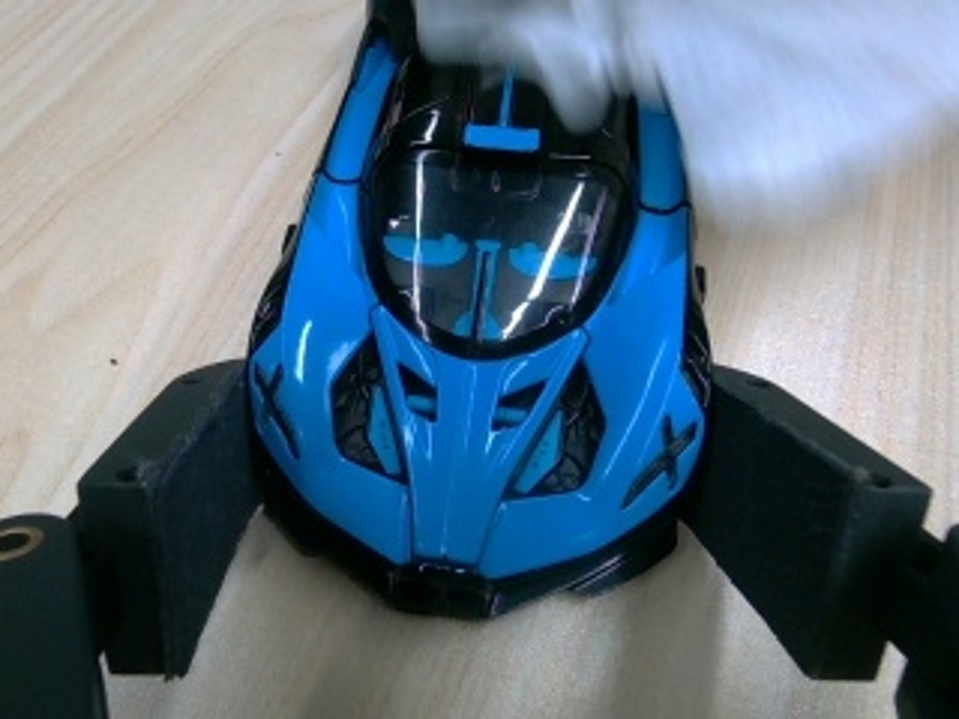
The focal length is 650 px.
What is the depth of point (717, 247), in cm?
12.9
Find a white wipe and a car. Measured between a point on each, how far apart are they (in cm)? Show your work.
White wipe: pixel (810, 85), depth: about 11.2 cm
Car: pixel (480, 363), depth: about 8.4 cm
Gap across the image: about 7.8 cm
Depth gap = 11.2 - 8.4 = 2.8 cm
Total distance = sqrt(gap across the image^2 + depth gap^2) = sqrt(7.8^2 + 2.8^2) = 8.3 cm
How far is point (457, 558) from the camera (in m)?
0.078
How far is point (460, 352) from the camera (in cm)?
8.4
